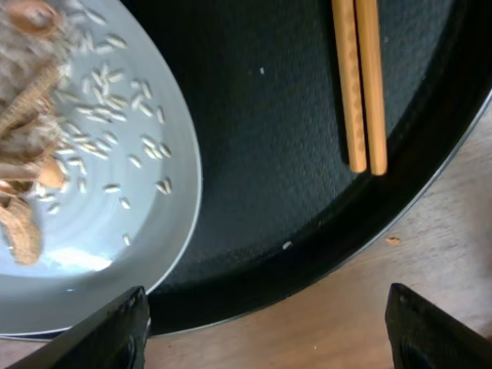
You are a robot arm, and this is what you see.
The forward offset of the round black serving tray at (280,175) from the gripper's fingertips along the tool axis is three inches.
